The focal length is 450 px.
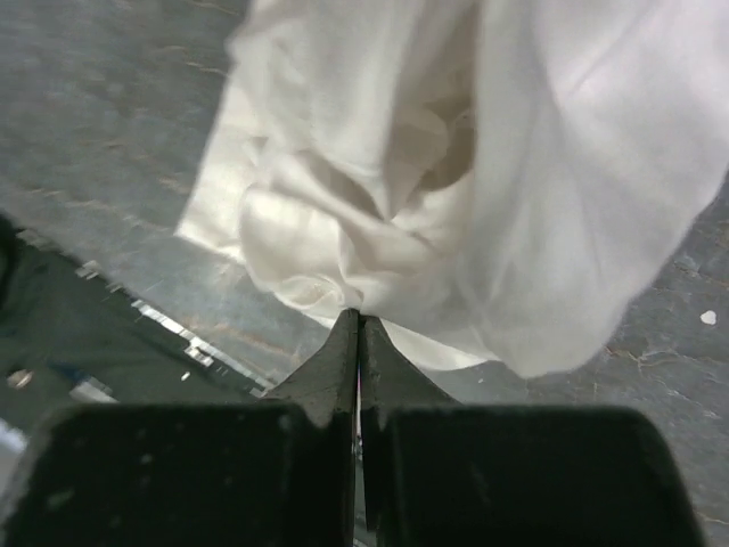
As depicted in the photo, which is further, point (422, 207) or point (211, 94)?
point (211, 94)

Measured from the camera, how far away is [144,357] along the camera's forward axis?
0.240 m

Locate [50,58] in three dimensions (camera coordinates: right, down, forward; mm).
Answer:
(-149, -103, 209)

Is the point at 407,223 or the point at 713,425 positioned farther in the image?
the point at 713,425

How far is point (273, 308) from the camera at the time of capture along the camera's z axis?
0.227 m

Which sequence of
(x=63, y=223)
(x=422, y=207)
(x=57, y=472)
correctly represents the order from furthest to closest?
(x=63, y=223), (x=422, y=207), (x=57, y=472)

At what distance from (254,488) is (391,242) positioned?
0.134 metres

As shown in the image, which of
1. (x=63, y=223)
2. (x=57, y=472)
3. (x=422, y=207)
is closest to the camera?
(x=57, y=472)

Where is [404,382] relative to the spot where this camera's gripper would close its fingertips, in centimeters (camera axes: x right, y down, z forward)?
(1.0, 0.4, -6.2)

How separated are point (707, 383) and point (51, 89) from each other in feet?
1.145

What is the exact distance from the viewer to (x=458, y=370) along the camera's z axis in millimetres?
225

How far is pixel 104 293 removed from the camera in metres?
0.234

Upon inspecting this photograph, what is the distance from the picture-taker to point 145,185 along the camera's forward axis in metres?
0.219

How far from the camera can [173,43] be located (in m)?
0.202

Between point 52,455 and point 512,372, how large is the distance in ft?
0.710

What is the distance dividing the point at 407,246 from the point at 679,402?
169 mm

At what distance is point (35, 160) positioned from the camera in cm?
22.1

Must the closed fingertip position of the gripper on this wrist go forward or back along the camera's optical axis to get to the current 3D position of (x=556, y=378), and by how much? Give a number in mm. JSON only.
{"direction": "forward", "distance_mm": 72}

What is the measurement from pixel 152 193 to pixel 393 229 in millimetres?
132

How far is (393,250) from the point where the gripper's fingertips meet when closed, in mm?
31

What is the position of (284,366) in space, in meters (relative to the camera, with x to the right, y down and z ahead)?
(-0.042, 0.048, 0.234)

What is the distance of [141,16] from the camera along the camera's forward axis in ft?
0.658

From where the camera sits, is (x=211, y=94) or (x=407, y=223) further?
(x=211, y=94)

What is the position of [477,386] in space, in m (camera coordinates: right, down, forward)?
(0.058, 0.057, 0.226)

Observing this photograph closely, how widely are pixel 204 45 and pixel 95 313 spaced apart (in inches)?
5.86

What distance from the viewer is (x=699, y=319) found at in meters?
0.208

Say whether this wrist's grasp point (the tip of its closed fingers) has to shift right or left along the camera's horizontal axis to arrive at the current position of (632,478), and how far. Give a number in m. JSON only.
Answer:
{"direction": "right", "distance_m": 0.021}
